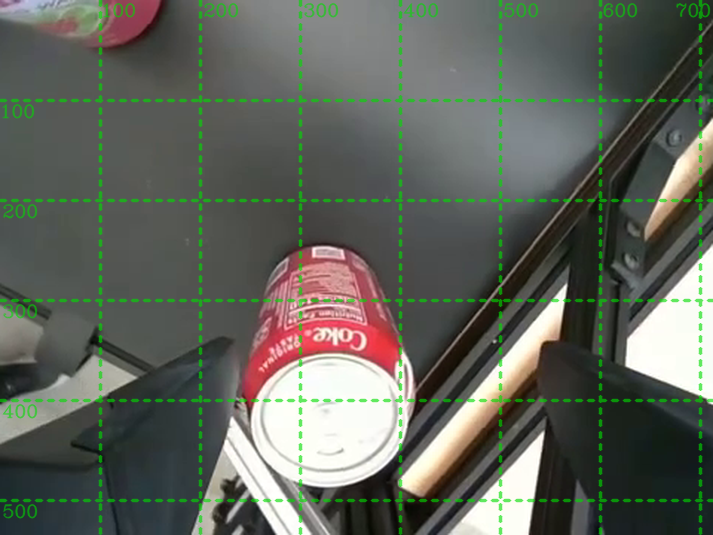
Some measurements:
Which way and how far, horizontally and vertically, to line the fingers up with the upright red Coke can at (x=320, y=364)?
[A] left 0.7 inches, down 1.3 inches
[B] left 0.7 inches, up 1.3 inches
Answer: A
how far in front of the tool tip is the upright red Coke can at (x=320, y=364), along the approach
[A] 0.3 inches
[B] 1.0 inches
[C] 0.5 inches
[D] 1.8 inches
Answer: D
